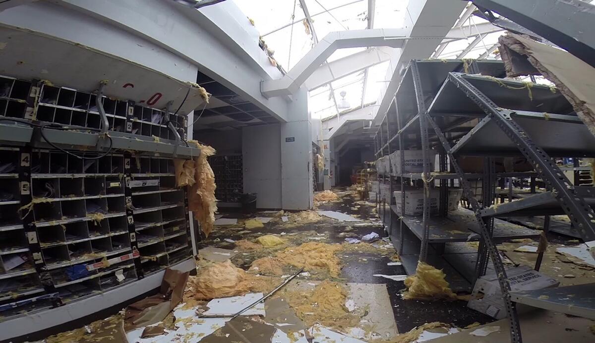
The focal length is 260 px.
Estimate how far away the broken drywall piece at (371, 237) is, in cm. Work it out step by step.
Edge pixels: (362, 241), (378, 234)
Actual span ≈ 30.3 cm
Span in the image = √((378 - 362)² + (241 - 234)²) = 17 px
Depth = focal length · actual span / span in the image = 260 · 30.3 / 17 = 463.4 cm
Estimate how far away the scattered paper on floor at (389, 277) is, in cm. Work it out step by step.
Edge pixels: (372, 275), (407, 276)
Actual span ≈ 36.9 cm
Span in the image = √((407 - 372)² + (276 - 275)²) = 35 px
Depth = focal length · actual span / span in the image = 260 · 36.9 / 35 = 274.1 cm
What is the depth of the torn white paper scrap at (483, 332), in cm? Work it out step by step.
Edge pixels: (469, 332), (499, 330)
Actual span ≈ 20.4 cm
Span in the image = √((499 - 469)² + (332 - 330)²) = 30 px
Depth = focal length · actual span / span in the image = 260 · 20.4 / 30 = 176.8 cm
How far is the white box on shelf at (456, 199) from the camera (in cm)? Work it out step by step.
Edge pixels: (455, 187), (454, 210)
Actual span ≈ 29.8 cm
Span in the image = √((455 - 454)² + (210 - 187)²) = 23 px
Depth = focal length · actual span / span in the image = 260 · 29.8 / 23 = 336.9 cm
